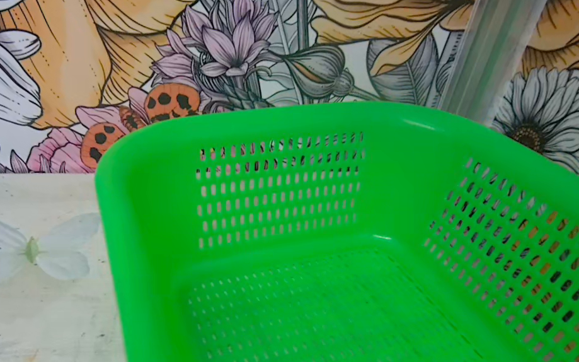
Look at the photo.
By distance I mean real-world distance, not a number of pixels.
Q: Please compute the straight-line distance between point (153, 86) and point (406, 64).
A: About 24.9 cm.
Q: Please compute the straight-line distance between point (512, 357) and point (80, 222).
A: About 32.5 cm.
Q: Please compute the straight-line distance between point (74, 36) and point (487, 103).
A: About 38.8 cm.
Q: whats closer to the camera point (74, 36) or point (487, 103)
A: Point (74, 36) is closest.
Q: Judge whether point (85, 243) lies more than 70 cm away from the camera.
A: no
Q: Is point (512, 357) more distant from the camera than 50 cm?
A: no
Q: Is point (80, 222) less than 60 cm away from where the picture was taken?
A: yes
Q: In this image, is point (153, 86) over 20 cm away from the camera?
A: yes
